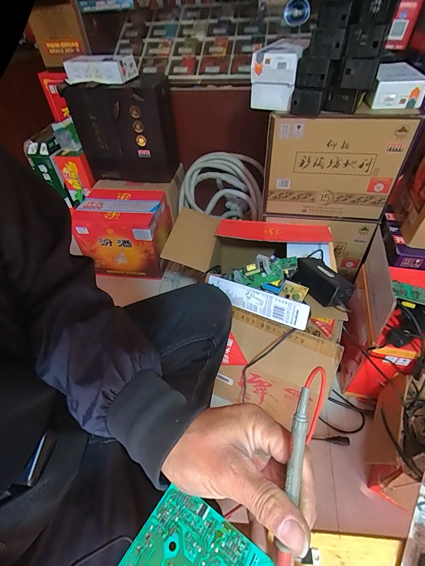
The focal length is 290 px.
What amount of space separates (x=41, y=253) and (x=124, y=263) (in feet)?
3.07

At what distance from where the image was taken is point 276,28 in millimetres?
1020

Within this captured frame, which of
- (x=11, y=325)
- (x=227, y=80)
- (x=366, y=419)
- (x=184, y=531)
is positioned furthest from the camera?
(x=227, y=80)

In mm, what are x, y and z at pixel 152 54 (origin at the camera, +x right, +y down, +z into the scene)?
(-233, -891, 1137)

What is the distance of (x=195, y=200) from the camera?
131.9 centimetres

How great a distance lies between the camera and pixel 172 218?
1296 mm

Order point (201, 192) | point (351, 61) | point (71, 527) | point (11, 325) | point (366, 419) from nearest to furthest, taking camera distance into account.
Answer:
point (11, 325) → point (71, 527) → point (351, 61) → point (366, 419) → point (201, 192)

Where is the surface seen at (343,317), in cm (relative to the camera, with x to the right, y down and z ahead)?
(31.8, 8.3, 71.0)

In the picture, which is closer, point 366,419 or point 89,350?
point 89,350

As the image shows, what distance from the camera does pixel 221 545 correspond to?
224mm

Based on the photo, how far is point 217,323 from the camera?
1.893ft

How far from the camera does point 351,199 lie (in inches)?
36.25

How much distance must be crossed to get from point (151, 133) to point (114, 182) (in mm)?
290

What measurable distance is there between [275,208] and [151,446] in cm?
89.0

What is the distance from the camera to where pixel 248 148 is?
1.23 m

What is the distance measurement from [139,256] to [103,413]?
94.8 centimetres

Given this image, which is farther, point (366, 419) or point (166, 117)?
point (166, 117)

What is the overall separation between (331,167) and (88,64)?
0.88 m

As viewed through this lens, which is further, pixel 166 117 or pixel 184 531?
pixel 166 117

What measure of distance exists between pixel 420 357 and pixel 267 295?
1.282 ft

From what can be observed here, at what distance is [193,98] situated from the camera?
1.13 metres

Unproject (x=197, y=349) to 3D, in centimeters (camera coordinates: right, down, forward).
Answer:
(-3.0, 13.2, 57.9)

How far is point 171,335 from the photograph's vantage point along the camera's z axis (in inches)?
21.68
